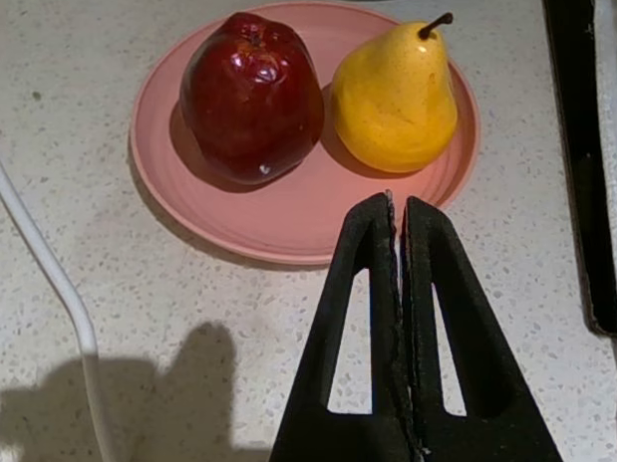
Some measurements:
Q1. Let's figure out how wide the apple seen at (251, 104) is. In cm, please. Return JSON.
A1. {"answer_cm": 6.9}

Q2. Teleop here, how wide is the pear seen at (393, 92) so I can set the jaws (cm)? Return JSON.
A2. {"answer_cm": 6.2}

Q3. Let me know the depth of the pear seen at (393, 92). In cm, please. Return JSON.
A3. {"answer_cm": 32.0}

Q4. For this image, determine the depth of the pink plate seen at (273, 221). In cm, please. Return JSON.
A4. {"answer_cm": 34.1}

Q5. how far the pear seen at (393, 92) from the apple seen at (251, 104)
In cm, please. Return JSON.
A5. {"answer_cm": 7.0}

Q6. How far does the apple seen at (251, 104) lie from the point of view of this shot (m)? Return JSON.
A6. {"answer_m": 0.309}

